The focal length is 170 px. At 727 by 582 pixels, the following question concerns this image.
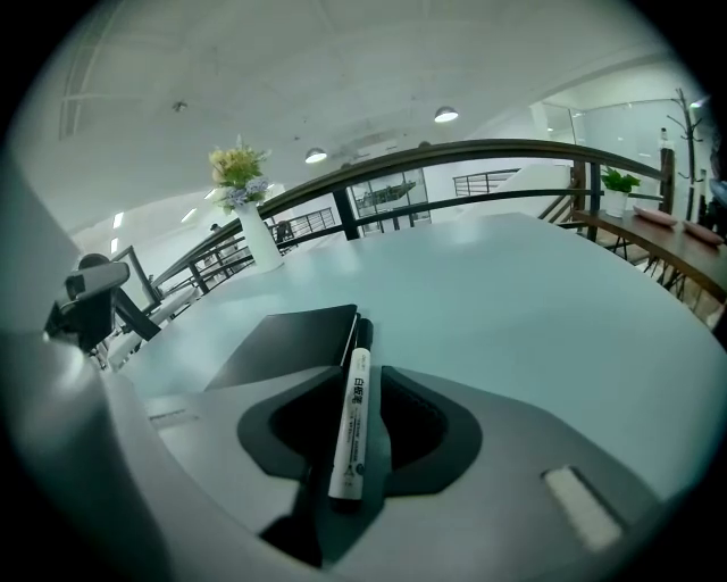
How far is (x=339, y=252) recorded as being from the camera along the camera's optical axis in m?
0.488

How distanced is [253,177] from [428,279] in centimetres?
57.1

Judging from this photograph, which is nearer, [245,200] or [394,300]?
[394,300]

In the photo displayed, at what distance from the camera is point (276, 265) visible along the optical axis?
55.6 cm

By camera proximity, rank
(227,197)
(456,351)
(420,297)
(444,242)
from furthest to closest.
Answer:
1. (227,197)
2. (444,242)
3. (420,297)
4. (456,351)

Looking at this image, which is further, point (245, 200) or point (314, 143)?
point (314, 143)

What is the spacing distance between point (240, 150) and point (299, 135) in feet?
15.273

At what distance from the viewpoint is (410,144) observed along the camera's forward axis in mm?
4512

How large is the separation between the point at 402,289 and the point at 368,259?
0.160 meters

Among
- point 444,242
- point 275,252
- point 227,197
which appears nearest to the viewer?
point 444,242

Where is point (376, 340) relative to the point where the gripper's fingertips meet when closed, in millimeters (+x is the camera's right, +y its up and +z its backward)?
(18, -2, -55)

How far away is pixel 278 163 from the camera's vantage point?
3661 millimetres

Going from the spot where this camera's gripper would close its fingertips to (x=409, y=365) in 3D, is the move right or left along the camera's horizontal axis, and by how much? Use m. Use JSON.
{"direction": "right", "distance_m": 0.043}

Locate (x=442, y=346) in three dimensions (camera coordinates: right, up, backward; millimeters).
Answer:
(66, -53, -134)

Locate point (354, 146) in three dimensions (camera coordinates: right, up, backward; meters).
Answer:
(-0.312, 4.333, -4.546)

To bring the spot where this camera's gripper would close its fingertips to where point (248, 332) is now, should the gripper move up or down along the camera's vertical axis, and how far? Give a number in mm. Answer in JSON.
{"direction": "down", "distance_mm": 25}

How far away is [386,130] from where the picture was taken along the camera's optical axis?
13.253 ft

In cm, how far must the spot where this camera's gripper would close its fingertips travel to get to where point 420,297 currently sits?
12.8

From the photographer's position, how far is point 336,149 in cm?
456.0

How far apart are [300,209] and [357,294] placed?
19.082 ft

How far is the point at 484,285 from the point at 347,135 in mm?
5841

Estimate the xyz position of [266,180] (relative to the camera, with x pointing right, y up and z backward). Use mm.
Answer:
(-306, 322, -443)

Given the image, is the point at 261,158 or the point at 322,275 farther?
the point at 261,158

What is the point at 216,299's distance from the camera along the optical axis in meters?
0.463

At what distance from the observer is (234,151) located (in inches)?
13.48

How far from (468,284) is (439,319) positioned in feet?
0.243

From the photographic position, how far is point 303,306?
26.6cm
